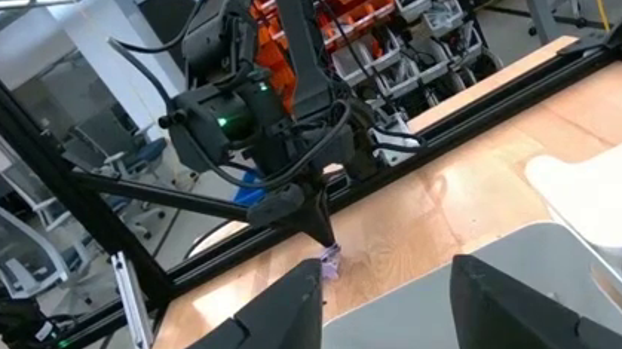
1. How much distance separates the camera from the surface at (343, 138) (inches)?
About 20.7 in.
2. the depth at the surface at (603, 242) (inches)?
About 10.6 in.
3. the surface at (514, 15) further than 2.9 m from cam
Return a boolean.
True
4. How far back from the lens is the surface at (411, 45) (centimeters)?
About 225.1 cm.
